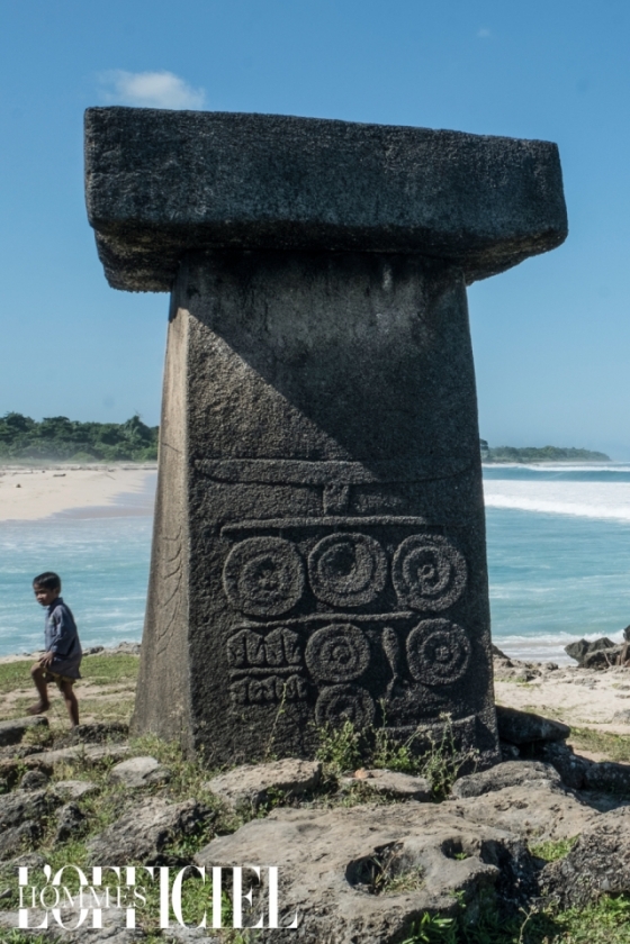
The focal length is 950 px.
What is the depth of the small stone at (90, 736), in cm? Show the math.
Opposite edges: (54, 738), (128, 729)
True span ≈ 33.4 cm
Span in pixels = sqrt((128 - 54)^2 + (738 - 729)^2) = 75 px
Distance = focal length * true span / span in pixels = 950 * 33.4 / 75 = 423.1 cm
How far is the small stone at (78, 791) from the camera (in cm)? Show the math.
Opposite edges: (53, 789), (99, 789)
True span ≈ 16.0 cm
Span in pixels = 99 - 53 = 46 px
Distance = focal length * true span / span in pixels = 950 * 16.0 / 46 = 330.4 cm
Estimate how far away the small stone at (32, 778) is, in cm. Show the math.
Opposite edges: (20, 779), (49, 779)
True span ≈ 10.5 cm
Span in pixels = 49 - 20 = 29 px
Distance = focal length * true span / span in pixels = 950 * 10.5 / 29 = 344.0 cm
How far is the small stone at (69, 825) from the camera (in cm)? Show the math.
Opposite edges: (67, 802), (67, 841)
True span ≈ 12.0 cm
Span in pixels = 841 - 802 = 39 px
Distance = focal length * true span / span in pixels = 950 * 12.0 / 39 = 292.3 cm
